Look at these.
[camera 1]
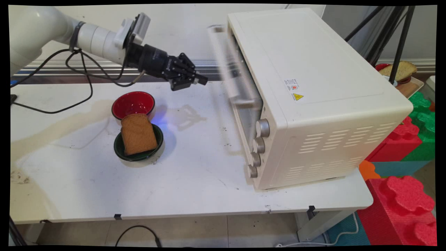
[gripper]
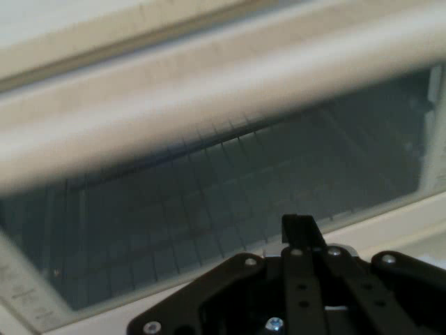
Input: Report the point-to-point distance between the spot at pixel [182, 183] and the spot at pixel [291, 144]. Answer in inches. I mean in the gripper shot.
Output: 5.8
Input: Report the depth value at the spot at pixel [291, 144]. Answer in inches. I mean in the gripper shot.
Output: 21.0
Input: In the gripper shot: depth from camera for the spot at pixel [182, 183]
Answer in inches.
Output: 20.2
